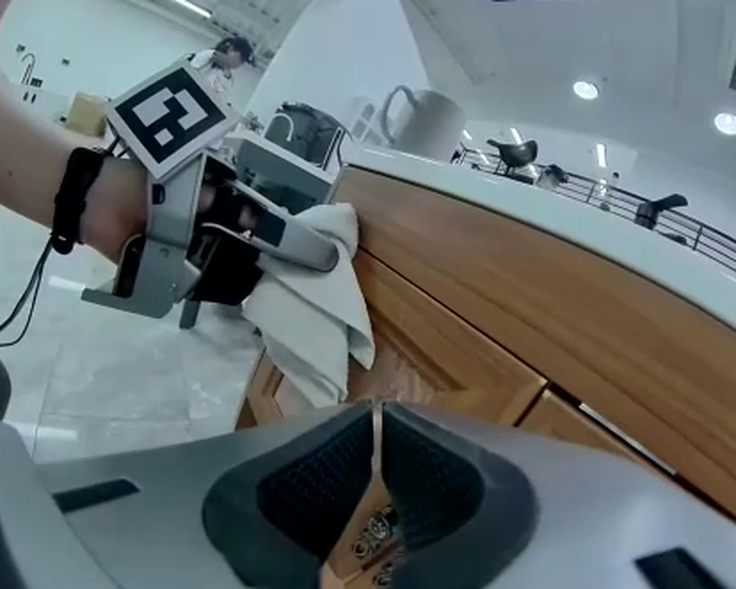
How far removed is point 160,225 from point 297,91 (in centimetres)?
319.6

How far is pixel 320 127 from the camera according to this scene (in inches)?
82.39

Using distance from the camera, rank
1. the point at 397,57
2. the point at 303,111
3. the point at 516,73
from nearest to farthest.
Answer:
the point at 303,111 < the point at 397,57 < the point at 516,73

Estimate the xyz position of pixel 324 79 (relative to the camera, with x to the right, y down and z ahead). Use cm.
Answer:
(-53.7, -249.8, 255.7)

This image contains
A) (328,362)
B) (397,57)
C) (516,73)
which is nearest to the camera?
(328,362)

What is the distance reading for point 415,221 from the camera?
0.210 meters

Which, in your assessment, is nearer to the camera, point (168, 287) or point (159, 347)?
point (168, 287)

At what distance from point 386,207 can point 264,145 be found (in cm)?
83.4

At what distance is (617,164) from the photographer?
485.5 centimetres

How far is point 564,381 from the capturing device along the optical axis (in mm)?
120

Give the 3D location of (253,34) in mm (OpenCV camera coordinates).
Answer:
(-2127, -4561, 3340)

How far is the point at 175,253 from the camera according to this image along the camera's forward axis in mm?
146

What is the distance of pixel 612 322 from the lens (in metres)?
0.108

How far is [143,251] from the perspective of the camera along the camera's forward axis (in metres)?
0.139

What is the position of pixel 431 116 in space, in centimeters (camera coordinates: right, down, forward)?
(6.9, -19.6, 25.4)

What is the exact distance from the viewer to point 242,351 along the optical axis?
1.048m

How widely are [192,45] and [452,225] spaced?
6.407 meters

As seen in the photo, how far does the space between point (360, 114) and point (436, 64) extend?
13.925ft

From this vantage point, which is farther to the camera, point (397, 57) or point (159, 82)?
point (397, 57)

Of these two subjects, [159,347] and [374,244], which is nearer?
[374,244]

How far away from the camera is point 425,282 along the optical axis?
19.4cm

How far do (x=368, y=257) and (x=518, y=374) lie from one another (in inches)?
6.15

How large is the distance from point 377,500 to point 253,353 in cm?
101.2
